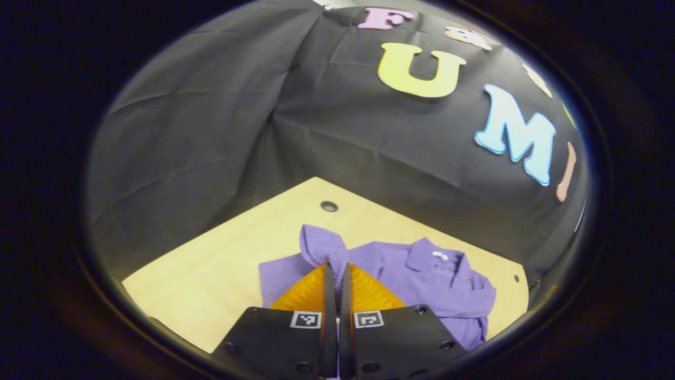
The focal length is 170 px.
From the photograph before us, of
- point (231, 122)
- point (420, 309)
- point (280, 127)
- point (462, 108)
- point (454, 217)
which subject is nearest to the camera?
point (420, 309)

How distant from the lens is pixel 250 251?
30.1 centimetres

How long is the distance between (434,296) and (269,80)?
1.235 m

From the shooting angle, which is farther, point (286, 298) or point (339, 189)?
point (339, 189)

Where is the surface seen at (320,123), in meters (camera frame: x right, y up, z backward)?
(-0.077, 0.371, -0.724)

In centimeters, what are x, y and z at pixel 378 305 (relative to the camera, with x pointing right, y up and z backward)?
(2.3, -7.2, -7.3)

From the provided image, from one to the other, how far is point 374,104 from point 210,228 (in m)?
1.132

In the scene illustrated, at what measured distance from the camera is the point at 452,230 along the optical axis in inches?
22.54

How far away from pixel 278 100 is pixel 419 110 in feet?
2.500

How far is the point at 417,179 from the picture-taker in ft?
1.911

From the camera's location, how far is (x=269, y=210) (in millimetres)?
448

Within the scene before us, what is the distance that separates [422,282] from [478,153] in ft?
1.693

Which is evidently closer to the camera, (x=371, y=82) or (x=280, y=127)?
(x=371, y=82)

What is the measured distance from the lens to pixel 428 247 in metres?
0.438

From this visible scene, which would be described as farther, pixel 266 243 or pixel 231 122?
pixel 231 122

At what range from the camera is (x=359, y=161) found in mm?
683

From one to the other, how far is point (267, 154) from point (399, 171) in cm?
77.9

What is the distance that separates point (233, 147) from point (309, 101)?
485mm

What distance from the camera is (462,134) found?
0.441 m

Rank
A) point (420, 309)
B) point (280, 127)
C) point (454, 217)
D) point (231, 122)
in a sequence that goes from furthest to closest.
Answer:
point (280, 127) → point (231, 122) → point (454, 217) → point (420, 309)

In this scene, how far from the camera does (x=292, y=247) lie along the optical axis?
34.8 centimetres

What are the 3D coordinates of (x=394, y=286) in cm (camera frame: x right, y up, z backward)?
(12.5, -23.2, -30.5)

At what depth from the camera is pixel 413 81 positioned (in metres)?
0.476
